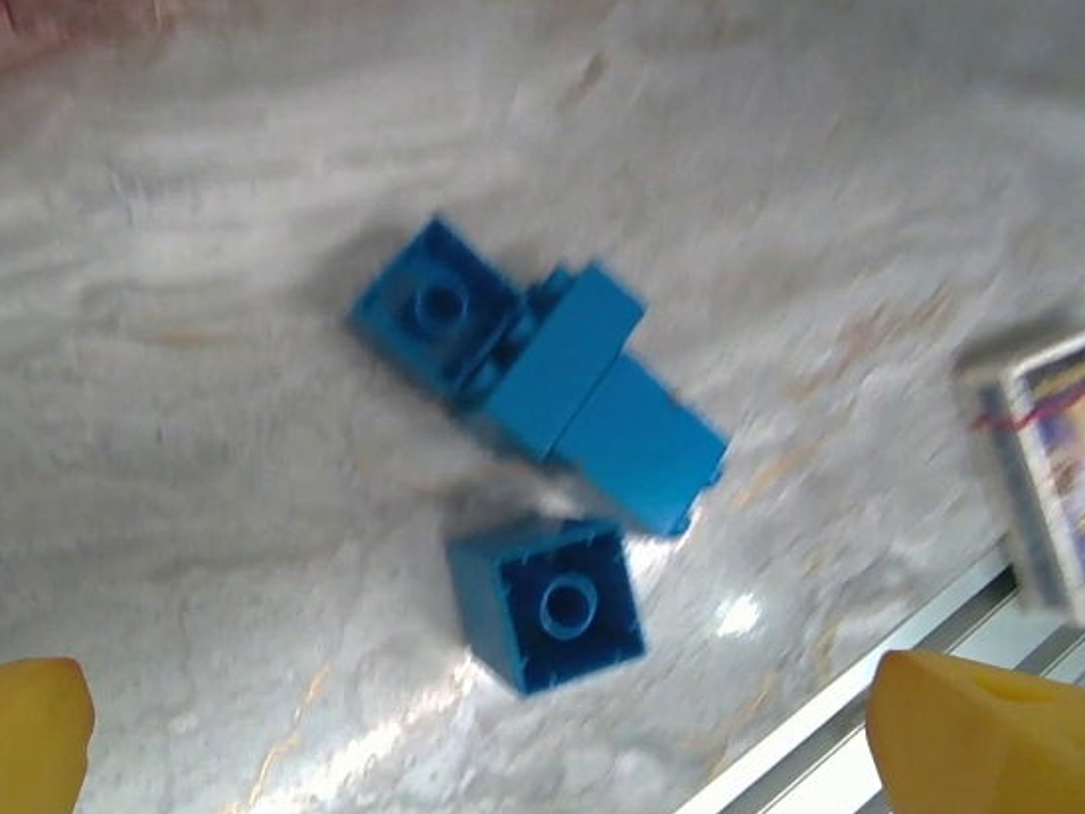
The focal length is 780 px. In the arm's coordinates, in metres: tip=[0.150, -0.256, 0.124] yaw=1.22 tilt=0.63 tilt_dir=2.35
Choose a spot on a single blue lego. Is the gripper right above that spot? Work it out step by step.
Single blue lego: at (554, 607)
Spot straight below the gripper: (347, 592)
Error right in the picture ≈ 0.043 m
Error up in the picture ≈ -0.001 m
Picture right, in the arm's axes = (cos(yaw), sin(yaw)) = (cos(1.22), sin(1.22)) = (0.344, 0.939)
Picture up, in the arm's axes = (-sin(yaw), cos(yaw)) = (-0.939, 0.344)
Move = error right * picture right + error up * picture up = 0.043 * (0.344, 0.939) + (-0.001) * (-0.939, 0.344) = (0.016, 0.040) m
Target = tip + move = (0.150, -0.256) + (0.016, 0.040) = (0.166, -0.216) m
Length of the move = sqrt(0.016^2 + 0.040^2) = 0.043 m
Lined up (within 0.02 m)? 0.043 >= 0.02, so no
